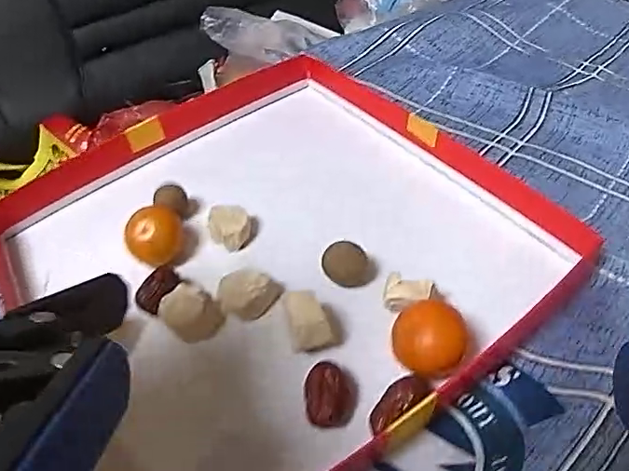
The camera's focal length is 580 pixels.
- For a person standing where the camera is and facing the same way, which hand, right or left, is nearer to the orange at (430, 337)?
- right
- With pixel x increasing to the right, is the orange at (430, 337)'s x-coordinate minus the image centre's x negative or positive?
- positive
